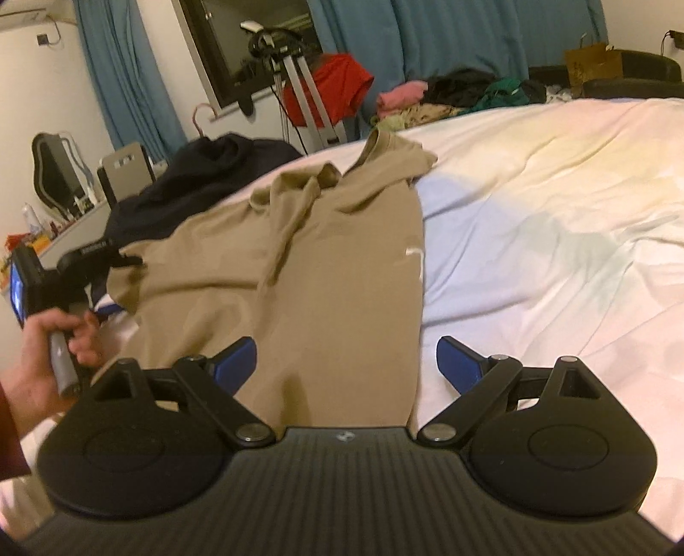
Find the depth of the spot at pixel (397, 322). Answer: 20.3 cm
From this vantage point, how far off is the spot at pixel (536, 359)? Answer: 16.2 cm
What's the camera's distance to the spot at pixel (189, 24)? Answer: 135.7 cm
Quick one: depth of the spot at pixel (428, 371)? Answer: 18.2 cm
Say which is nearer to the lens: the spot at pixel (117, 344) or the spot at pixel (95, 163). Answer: the spot at pixel (117, 344)
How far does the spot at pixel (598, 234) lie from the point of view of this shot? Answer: 22.0 cm
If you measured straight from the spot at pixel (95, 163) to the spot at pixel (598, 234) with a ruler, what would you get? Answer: 234.8 cm
